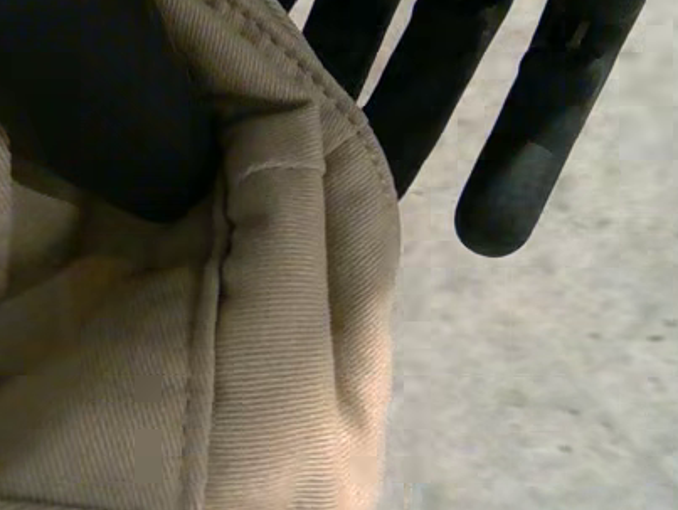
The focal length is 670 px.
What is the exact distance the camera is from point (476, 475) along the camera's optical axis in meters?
0.530

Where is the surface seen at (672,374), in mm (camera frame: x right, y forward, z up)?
(249, 516, -89)

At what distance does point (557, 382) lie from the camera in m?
0.529

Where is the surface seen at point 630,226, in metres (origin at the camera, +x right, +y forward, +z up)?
(0.227, 0.536, 0.023)

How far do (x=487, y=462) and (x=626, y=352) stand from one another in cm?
13.6

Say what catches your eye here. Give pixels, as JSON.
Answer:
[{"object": "stitched waistband", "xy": [261, 342]}]

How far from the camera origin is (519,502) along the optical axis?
0.522 meters

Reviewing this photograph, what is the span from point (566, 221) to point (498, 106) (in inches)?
4.37

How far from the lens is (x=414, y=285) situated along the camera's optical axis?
21.97 inches

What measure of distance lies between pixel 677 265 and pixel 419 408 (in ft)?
0.744

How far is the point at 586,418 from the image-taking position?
522mm

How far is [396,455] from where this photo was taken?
54.2 centimetres

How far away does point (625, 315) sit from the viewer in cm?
52.7

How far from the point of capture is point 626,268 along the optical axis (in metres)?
0.532

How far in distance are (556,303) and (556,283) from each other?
0.016 meters
